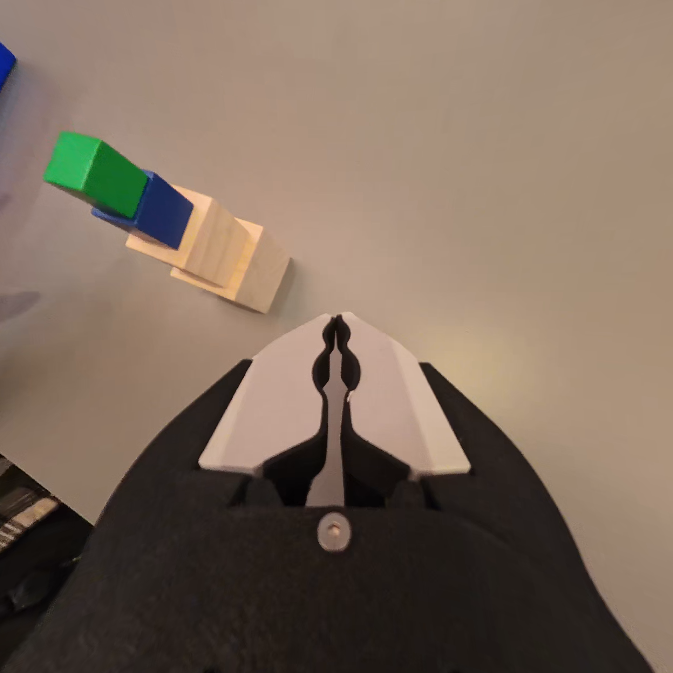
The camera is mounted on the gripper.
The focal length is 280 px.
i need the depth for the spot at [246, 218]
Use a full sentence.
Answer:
As far as I can tell, the spot at [246, 218] is 23.8 cm from the camera.
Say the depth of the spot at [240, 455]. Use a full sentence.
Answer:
The depth of the spot at [240, 455] is 6.5 cm.
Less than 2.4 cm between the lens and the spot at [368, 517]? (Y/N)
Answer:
N
